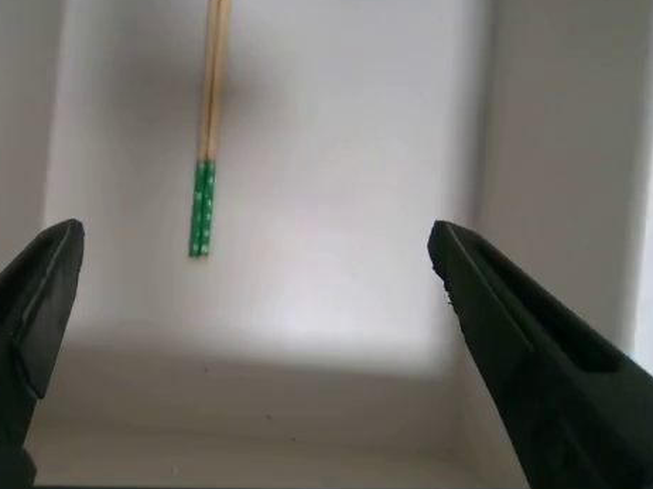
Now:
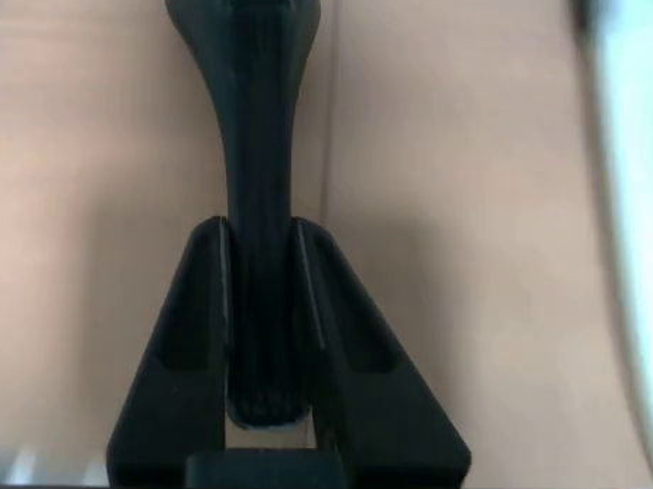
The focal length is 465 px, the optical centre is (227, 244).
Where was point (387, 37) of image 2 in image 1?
out of view
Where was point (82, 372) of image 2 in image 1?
out of view
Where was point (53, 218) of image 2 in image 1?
out of view
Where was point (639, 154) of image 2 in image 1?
out of view
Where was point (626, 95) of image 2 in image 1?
out of view
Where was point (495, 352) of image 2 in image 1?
out of view
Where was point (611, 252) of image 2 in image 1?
out of view
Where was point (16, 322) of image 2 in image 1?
out of view
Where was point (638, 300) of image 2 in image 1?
out of view
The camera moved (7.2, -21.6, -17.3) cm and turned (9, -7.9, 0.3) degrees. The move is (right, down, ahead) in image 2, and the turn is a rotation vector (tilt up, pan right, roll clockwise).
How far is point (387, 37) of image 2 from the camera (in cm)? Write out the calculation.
Match in image 1: out of view, so can't triangulate
Estimated depth ≈ 16.6 cm
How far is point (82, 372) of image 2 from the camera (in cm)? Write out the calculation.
Match in image 1: out of view, so can't triangulate
Estimated depth ≈ 15.2 cm
